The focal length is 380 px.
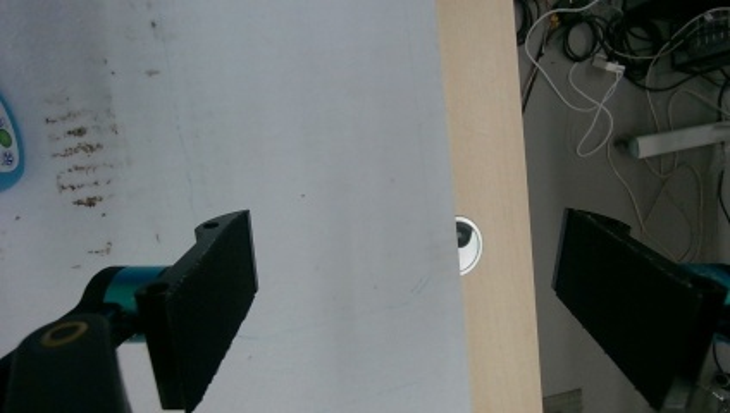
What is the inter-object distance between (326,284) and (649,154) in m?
1.238

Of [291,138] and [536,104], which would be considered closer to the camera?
[291,138]

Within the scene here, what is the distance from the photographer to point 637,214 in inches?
46.85

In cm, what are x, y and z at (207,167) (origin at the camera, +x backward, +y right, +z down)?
(-26.4, -11.1, -2.7)

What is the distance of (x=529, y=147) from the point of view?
1071 mm

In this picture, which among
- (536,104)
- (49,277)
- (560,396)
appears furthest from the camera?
(560,396)

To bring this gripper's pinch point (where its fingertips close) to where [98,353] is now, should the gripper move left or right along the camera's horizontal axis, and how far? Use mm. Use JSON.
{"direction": "left", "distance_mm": 47}

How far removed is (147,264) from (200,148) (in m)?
0.088

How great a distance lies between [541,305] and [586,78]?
69.0cm

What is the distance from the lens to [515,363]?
36.1cm

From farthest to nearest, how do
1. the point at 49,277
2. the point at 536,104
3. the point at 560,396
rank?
the point at 560,396, the point at 536,104, the point at 49,277

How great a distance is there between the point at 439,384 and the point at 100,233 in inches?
11.36

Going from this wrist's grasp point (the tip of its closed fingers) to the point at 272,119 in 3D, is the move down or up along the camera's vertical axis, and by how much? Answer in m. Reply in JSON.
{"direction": "up", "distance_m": 0.070}

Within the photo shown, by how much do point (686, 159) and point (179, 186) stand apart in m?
1.547

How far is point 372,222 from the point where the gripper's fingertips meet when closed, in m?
0.187

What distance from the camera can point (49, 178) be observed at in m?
0.239

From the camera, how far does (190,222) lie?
0.264 metres

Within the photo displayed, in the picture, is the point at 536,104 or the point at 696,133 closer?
the point at 536,104

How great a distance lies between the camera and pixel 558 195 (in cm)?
110.5

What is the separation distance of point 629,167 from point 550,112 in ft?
1.122

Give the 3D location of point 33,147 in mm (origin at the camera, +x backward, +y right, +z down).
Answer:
(-236, -210, -37)

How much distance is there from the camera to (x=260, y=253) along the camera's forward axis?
0.278 metres

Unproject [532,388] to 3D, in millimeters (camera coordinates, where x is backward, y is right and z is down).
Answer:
(-366, 166, 180)

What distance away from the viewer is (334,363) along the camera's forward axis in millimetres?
299

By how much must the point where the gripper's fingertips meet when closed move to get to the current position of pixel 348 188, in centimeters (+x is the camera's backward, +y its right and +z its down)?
(-18.0, -2.1, -2.0)

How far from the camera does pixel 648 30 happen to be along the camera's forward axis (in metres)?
1.144
